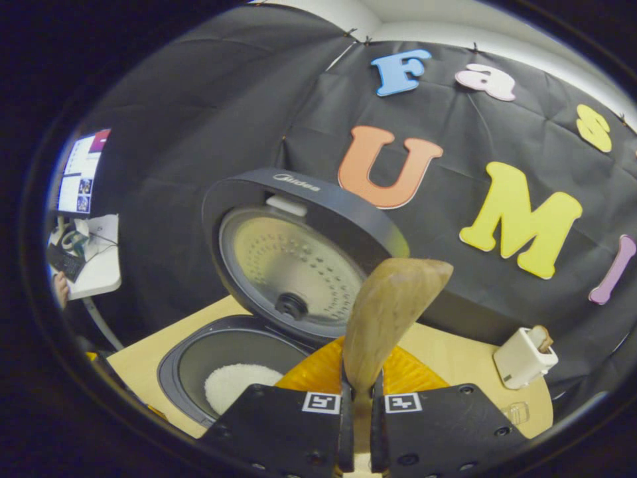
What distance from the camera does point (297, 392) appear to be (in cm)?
6.9

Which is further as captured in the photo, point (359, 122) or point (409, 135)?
point (359, 122)

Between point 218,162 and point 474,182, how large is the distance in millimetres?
813

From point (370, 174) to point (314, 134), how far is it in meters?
0.300

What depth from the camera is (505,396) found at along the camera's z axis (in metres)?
0.262

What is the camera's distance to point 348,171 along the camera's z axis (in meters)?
0.722

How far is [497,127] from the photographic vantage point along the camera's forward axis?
0.430 meters

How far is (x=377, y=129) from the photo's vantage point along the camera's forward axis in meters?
0.656

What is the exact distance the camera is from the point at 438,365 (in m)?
0.421

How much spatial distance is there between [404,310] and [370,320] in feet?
0.044

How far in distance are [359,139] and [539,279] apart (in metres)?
0.791

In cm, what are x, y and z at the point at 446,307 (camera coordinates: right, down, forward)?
(39.9, 23.9, 57.1)

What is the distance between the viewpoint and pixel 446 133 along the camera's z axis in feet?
1.763

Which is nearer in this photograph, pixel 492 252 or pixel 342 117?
pixel 492 252

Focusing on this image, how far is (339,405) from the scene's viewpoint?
0.060m

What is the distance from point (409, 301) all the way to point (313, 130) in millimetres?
854

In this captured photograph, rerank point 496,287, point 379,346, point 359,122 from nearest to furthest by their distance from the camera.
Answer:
point 379,346
point 496,287
point 359,122

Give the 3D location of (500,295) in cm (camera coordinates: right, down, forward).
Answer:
(53.9, 18.2, 46.5)

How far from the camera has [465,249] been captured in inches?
20.97

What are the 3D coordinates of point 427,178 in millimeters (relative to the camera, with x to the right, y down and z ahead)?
(322, -220, 586)

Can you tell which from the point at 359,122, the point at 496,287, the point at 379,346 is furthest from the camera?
the point at 359,122

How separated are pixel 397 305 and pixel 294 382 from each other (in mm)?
67

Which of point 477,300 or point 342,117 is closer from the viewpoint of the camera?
point 477,300
